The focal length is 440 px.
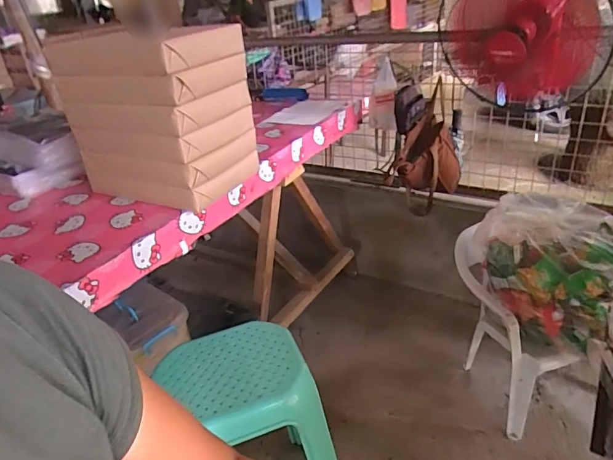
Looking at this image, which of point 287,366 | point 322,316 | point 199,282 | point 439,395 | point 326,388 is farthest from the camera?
point 199,282

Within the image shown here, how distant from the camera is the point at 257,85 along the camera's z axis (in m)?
2.181

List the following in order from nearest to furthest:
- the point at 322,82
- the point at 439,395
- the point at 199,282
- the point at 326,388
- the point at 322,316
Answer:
the point at 439,395 < the point at 326,388 < the point at 322,316 < the point at 199,282 < the point at 322,82

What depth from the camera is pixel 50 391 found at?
180mm

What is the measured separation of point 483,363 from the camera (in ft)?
5.676

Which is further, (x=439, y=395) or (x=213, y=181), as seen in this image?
(x=439, y=395)

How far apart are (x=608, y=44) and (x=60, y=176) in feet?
5.248

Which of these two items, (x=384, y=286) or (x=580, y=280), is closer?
(x=580, y=280)

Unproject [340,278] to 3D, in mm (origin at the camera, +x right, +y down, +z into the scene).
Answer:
(162, 232, 2102)

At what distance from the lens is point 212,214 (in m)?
1.184

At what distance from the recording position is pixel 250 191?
1.272m

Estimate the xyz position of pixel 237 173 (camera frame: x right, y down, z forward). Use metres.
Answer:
(-0.174, -0.142, 1.120)

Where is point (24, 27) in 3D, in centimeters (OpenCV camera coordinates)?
(-116.2, -83.4, 182.7)

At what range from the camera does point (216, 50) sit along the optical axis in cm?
101.5

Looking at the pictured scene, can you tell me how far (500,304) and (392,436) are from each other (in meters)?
0.579

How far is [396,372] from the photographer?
162.8 centimetres

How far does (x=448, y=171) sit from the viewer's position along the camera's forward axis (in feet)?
5.237

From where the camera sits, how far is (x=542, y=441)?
54.83 inches

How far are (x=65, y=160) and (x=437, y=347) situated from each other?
1416mm

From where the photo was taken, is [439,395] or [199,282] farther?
[199,282]

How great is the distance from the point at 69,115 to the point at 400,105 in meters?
1.084

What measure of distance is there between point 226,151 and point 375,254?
1098 millimetres

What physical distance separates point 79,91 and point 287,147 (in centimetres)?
57.7
